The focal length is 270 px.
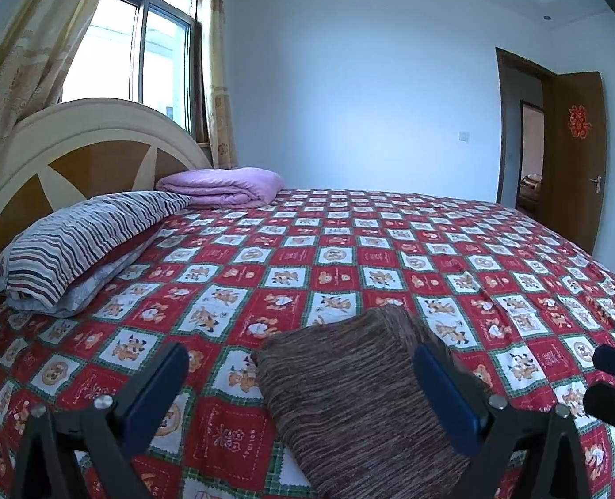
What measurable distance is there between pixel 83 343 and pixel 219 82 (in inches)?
69.99

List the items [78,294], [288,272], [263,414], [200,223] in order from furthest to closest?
[200,223] > [288,272] > [78,294] > [263,414]

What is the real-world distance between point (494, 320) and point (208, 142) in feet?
6.046

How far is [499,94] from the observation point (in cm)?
177.4

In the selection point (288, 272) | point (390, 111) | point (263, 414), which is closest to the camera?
point (263, 414)

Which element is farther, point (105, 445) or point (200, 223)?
point (200, 223)

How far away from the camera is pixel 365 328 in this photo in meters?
0.311

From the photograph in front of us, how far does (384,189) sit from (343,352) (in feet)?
7.088

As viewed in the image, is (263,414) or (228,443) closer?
(228,443)

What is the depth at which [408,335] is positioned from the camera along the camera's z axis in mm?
298

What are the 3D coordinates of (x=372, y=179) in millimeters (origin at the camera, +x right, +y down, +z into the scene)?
(556, -607, 2237)

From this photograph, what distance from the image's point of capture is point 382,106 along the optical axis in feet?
6.579

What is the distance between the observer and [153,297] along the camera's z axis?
1.407 feet

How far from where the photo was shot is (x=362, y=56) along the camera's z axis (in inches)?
72.90

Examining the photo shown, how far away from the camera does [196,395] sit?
247 millimetres

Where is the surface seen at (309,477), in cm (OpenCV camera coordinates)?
(0.3, 17.4, 15.3)

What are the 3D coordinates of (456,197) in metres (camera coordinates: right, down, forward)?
(1.378, -0.496, 2.198)

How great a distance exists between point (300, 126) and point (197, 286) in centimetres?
198.3

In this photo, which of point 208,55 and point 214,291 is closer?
point 214,291

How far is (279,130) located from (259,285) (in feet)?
6.467

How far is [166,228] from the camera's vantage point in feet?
2.809

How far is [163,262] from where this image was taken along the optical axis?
595 millimetres

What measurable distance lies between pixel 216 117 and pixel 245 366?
170.6 centimetres
